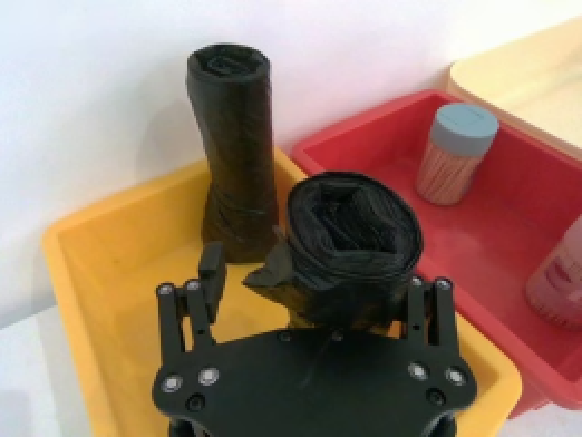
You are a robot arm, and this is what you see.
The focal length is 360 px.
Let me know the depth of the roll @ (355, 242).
12.7 centimetres.
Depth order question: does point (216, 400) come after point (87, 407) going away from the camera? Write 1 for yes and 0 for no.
0
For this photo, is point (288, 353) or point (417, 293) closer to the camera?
Point (288, 353) is closer to the camera.
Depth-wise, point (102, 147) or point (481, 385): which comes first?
Point (481, 385) is the nearer one.
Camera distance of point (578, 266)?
Maybe 22.3 centimetres.
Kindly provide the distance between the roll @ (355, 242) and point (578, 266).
It comes to 18.8 centimetres.
